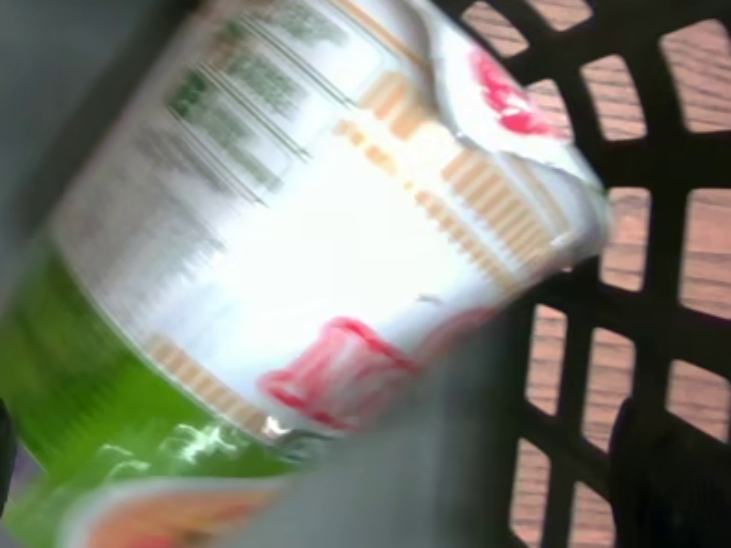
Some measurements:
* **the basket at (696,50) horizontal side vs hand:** right
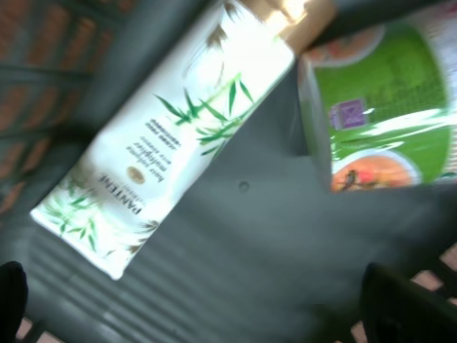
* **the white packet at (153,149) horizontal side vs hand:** left
